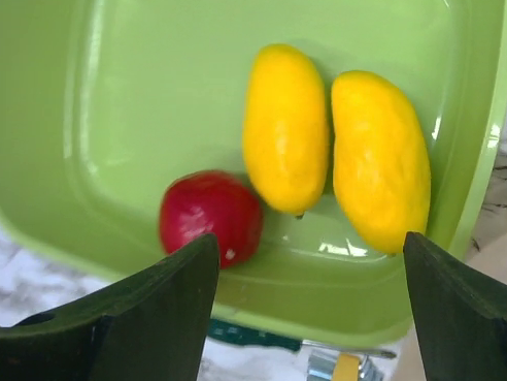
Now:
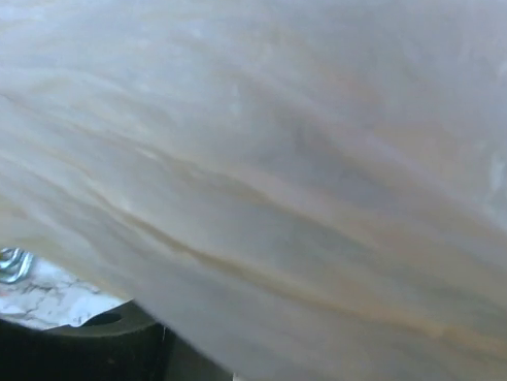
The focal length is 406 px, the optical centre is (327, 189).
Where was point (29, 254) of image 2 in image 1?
[378, 379]
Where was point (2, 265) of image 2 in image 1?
out of view
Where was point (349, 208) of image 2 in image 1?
out of view
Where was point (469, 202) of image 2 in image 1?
out of view
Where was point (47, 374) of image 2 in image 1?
on the gripper
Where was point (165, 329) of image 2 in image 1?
on the gripper
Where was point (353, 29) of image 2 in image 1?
out of view
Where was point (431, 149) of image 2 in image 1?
out of view
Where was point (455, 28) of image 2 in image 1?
out of view
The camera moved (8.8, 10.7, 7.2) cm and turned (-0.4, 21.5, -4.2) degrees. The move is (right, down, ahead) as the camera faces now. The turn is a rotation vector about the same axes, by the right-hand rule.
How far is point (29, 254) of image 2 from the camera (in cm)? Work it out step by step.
Match in image 1: (378, 379)
Lens distortion: small
Corrected for the turn = (378, 379) rotated by (0.4, -21.5, 4.2) degrees = (209, 379)
Disparity in x = 209 − 29 = 180 px
Pixels from centre = 209 − 327 = -118 px
Depth = (focal length × move right − pixels from centre × move ahead) / disparity = (406 × 8.8 − (-118) × 7.2) / 180 = (3572.8 − (-849.6)) / 180 = 4422.4 / 180 = 24.6 cm
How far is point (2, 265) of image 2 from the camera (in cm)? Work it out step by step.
Match in image 1: out of view, so can't triangulate
Estimated depth ≈ 23.5 cm
